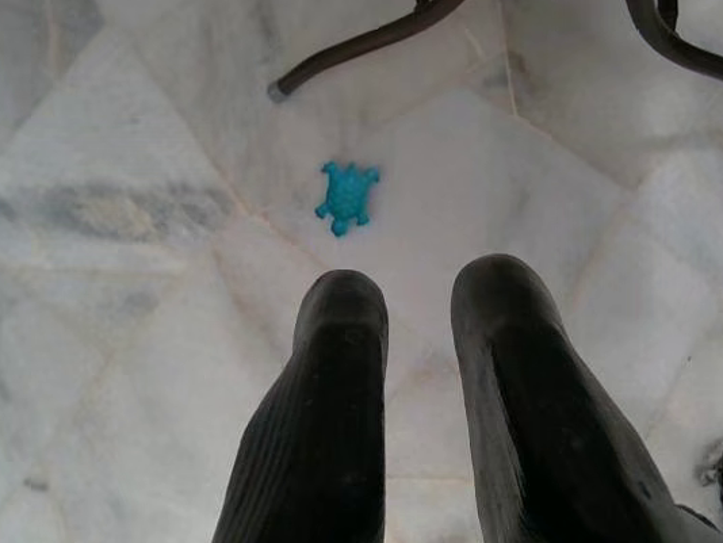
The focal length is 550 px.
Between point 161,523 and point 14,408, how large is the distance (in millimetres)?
244

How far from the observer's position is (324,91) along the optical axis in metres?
0.70

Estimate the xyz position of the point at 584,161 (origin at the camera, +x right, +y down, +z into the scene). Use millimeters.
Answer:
(275, -136, 677)

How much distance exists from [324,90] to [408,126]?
4.70 inches

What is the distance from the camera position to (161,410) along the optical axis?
2.273 feet

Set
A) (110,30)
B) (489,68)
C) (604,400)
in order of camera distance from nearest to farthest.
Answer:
(604,400)
(489,68)
(110,30)

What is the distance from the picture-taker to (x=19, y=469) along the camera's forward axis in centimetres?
71.1

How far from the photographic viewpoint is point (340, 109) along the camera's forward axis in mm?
696

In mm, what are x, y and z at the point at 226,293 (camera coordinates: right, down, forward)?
(-168, 27, 696)

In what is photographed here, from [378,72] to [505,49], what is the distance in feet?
0.52

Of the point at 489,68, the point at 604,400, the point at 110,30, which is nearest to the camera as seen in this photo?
the point at 604,400

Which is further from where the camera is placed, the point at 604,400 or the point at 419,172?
the point at 419,172

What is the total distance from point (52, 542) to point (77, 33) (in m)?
0.68

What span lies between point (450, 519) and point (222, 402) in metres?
0.30

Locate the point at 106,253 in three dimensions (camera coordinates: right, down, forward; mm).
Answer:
(-331, -23, 728)

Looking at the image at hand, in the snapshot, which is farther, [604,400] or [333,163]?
[333,163]

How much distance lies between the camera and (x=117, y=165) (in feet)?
2.44

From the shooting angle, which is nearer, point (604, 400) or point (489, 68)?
point (604, 400)

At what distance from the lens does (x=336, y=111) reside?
0.70 m

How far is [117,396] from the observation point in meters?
0.70

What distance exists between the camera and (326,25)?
713 mm

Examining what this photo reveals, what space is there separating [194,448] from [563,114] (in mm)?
618

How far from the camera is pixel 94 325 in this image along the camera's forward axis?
2.358ft
